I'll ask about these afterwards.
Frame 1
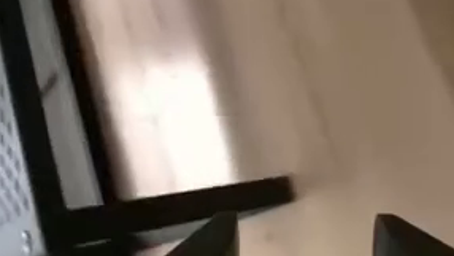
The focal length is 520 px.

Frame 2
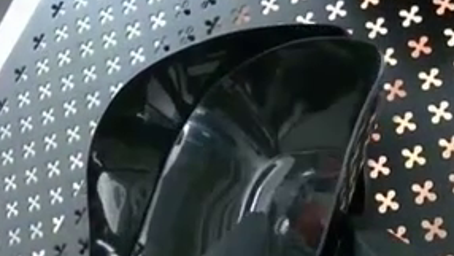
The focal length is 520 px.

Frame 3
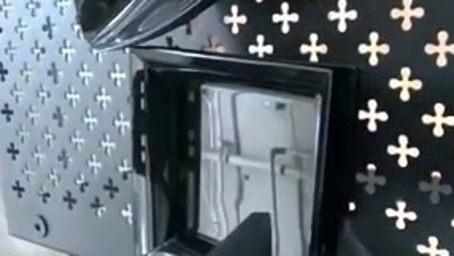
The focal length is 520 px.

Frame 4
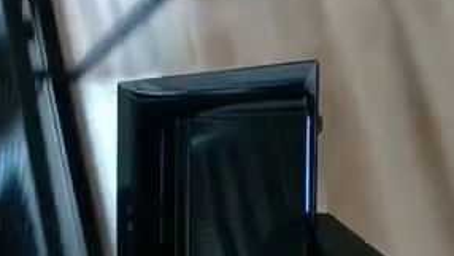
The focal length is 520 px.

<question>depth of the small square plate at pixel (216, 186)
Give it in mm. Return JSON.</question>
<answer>{"result_mm": 134}</answer>
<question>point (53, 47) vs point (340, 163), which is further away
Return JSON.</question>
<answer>{"result": "point (53, 47)"}</answer>
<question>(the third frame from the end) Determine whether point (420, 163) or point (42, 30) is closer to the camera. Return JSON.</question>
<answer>{"result": "point (420, 163)"}</answer>
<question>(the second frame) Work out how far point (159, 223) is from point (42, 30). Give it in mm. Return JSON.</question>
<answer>{"result_mm": 119}</answer>
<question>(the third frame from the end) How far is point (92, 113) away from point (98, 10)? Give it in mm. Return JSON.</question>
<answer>{"result_mm": 45}</answer>
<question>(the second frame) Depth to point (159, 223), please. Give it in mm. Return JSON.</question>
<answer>{"result_mm": 156}</answer>
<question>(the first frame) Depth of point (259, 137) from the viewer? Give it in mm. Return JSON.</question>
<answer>{"result_mm": 309}</answer>
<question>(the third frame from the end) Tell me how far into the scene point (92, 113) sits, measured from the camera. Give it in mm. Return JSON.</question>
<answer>{"result_mm": 209}</answer>
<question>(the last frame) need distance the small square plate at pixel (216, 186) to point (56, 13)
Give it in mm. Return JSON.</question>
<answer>{"result_mm": 556}</answer>
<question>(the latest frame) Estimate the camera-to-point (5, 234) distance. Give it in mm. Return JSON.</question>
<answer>{"result_mm": 354}</answer>
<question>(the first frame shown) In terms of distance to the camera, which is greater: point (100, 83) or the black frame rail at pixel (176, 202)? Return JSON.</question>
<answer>{"result": "point (100, 83)"}</answer>
